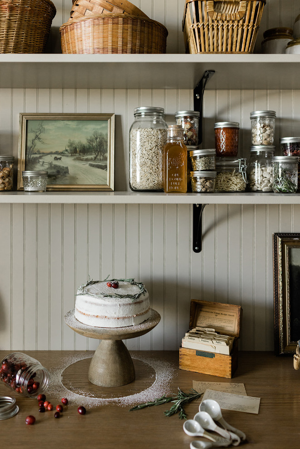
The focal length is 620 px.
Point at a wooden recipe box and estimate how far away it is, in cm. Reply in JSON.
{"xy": [221, 325], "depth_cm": 161.7}
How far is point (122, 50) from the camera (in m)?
1.41
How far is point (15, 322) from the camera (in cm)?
168.7
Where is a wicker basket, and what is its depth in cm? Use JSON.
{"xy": [113, 35], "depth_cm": 140.3}
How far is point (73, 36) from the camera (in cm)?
142.9
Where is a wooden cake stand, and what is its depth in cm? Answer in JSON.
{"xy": [112, 349], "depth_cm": 148.3}
